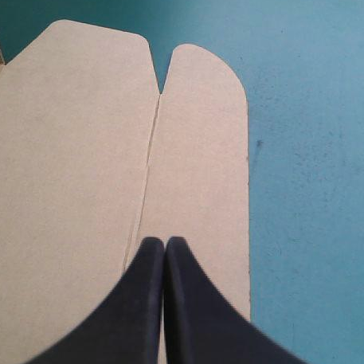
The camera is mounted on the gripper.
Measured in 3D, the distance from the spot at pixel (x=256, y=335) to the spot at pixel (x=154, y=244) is two inches.
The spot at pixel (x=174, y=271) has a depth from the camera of four inches.
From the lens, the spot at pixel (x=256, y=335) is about three inches away.
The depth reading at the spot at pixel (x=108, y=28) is twenty inches.
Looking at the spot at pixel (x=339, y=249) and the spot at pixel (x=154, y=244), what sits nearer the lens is the spot at pixel (x=154, y=244).
